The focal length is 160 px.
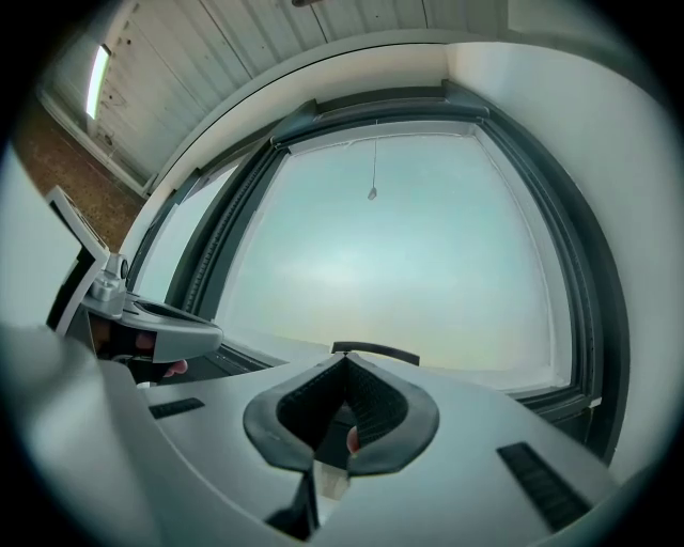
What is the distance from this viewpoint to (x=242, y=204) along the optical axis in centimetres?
44.0

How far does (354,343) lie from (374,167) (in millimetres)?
471

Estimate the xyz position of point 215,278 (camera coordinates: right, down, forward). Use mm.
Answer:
(-355, 10, 371)

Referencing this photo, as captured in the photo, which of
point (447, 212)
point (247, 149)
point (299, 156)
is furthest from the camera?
point (247, 149)

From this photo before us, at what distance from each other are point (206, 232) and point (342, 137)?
22.95 inches

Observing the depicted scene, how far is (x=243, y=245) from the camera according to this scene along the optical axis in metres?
0.440

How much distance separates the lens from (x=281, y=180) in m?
0.538

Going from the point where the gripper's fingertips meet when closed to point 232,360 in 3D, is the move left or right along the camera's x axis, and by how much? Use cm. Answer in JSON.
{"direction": "left", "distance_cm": 18.5}

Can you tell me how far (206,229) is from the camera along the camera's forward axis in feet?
1.213

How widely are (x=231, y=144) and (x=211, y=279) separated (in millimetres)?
1656

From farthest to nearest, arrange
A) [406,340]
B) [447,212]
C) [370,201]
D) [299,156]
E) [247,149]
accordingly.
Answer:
[247,149] → [299,156] → [370,201] → [447,212] → [406,340]

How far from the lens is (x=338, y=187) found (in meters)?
0.425

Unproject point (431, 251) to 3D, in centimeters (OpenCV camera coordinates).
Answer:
(16.1, -4.3, 27.9)

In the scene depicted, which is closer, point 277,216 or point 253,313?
point 253,313

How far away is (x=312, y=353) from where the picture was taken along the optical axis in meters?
0.266

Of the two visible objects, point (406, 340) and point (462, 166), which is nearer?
point (406, 340)

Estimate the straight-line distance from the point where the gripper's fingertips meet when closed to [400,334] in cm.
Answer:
16.9

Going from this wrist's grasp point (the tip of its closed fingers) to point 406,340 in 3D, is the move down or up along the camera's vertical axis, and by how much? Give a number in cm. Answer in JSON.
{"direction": "down", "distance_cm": 5.0}

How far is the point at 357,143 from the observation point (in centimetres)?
51.2

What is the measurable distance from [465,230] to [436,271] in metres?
0.117

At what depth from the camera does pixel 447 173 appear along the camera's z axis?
0.343 m

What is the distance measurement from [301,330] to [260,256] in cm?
23.8

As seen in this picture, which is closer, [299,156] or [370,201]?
[370,201]

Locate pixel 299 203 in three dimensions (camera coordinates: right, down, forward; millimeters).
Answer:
(-134, -209, 442)

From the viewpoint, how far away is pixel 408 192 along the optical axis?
349 mm

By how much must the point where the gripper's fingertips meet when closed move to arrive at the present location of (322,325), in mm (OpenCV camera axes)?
(-35, 39, 176)

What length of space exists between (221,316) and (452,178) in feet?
2.297
